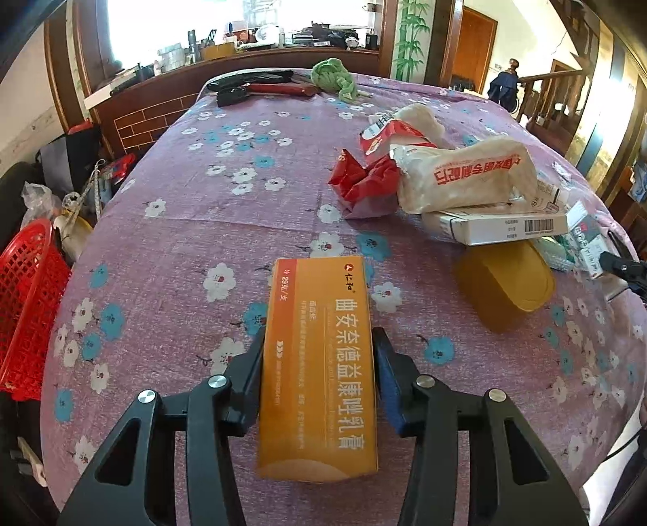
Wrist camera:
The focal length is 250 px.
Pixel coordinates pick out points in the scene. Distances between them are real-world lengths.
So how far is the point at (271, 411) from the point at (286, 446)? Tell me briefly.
Best guess: 0.6 inches.
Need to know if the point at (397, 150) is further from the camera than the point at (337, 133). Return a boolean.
False
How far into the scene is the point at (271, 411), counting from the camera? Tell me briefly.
3.2 inches or so.
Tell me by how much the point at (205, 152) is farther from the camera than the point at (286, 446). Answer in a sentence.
That's about 6.8 inches.
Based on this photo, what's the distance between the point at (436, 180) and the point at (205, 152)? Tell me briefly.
Around 9.8 inches, point to point.
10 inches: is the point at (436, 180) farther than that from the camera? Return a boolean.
False
